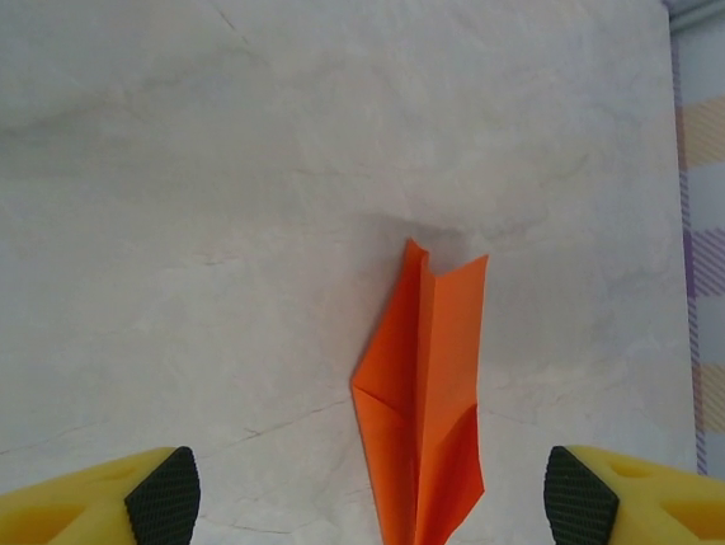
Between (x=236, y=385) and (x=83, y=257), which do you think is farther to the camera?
(x=236, y=385)

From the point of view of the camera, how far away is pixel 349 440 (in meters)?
0.260

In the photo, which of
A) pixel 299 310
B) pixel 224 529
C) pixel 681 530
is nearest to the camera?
pixel 681 530

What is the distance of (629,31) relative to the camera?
55.1 centimetres

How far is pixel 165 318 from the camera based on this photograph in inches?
8.11

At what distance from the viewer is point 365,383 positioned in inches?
10.51

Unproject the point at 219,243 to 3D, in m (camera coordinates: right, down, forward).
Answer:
(-0.064, -0.013, 0.224)

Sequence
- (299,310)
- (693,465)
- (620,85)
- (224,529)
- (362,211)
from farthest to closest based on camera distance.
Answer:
(693,465), (620,85), (362,211), (299,310), (224,529)

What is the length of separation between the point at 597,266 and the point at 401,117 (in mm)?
255

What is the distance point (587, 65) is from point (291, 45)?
0.341 m

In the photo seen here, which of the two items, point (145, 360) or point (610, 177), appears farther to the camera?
point (610, 177)

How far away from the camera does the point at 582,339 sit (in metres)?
0.423

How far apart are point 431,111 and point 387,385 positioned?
176 millimetres

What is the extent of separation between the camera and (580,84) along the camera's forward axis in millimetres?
464

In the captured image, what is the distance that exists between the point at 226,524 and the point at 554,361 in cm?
27.9

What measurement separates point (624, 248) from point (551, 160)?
146 mm

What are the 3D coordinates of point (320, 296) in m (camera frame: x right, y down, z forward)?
(-0.021, 0.012, 0.256)

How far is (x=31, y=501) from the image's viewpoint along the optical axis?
0.069 metres

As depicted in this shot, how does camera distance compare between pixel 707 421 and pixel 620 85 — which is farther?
pixel 707 421

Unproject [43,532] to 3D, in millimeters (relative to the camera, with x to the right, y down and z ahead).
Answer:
(-46, 37, 70)

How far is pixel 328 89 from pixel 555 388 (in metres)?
0.282

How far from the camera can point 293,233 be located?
0.818 feet

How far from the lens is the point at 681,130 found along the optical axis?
68.7 cm
